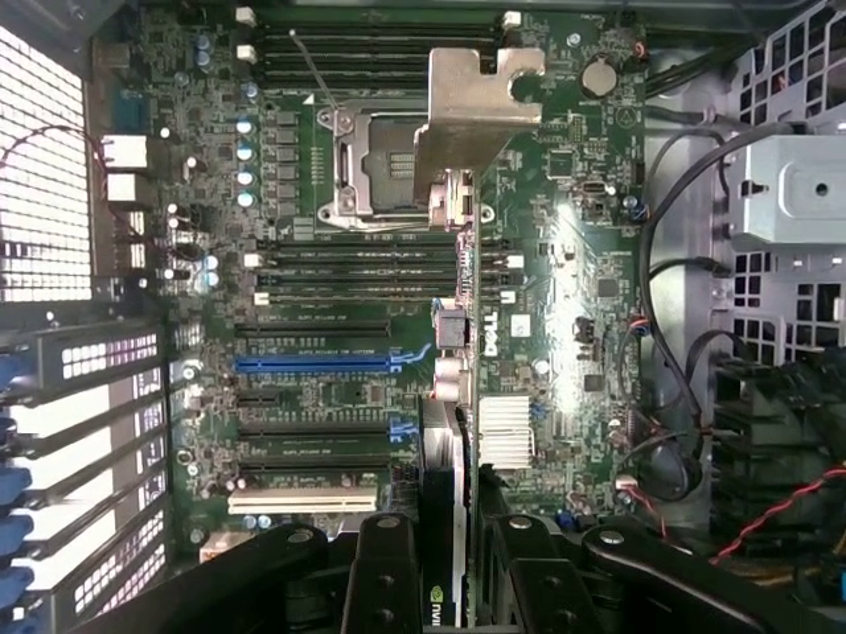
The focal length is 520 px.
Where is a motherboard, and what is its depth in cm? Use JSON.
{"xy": [312, 271], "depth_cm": 30.4}
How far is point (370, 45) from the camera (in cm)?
29.6
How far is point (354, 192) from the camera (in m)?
0.30
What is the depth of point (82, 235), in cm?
25.9
